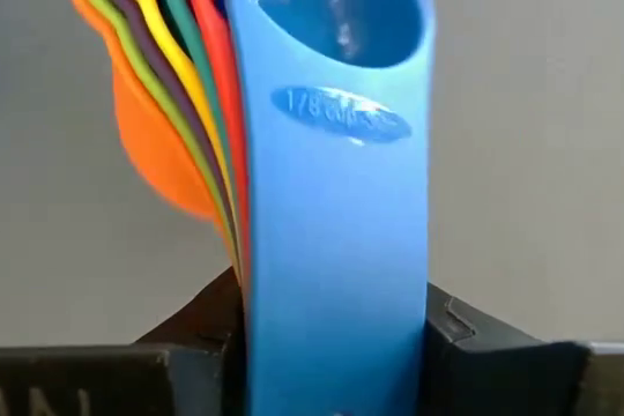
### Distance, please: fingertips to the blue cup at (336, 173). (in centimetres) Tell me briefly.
About 5.2 cm.

